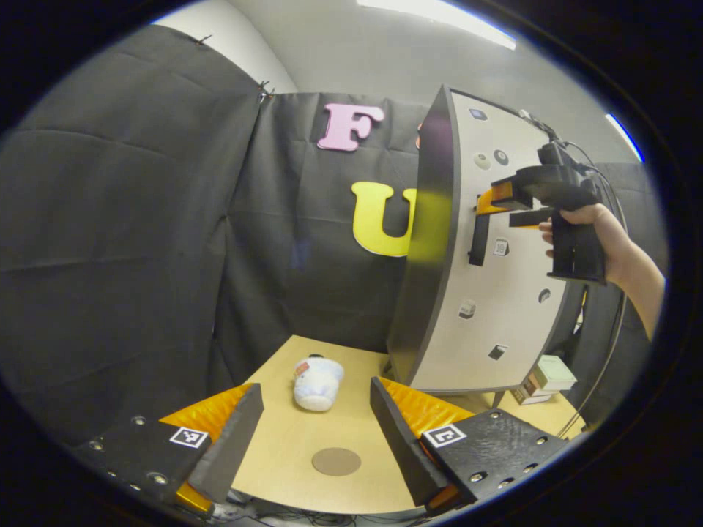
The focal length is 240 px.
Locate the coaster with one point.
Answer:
[337, 461]

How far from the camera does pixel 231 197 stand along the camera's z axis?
0.895m

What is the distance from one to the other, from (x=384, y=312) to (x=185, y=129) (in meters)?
1.159

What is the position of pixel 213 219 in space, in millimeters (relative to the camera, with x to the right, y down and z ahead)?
(-568, -215, 836)

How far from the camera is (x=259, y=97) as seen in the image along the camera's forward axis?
2.756 feet

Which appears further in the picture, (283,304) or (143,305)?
(283,304)

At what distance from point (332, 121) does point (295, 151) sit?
0.791 ft

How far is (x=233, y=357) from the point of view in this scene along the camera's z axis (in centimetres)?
97.6

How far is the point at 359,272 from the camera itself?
0.902 m

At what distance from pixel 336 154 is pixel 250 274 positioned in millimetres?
678

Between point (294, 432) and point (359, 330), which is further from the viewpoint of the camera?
point (359, 330)

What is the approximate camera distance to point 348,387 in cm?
57.5

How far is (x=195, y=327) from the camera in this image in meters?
0.810

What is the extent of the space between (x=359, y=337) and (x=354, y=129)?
1.024 m

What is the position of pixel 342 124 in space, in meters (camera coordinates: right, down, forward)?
(-0.015, -0.708, 0.876)

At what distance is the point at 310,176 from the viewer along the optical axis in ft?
2.891

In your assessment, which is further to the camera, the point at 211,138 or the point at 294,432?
the point at 211,138

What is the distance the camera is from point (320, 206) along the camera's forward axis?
88.6 centimetres
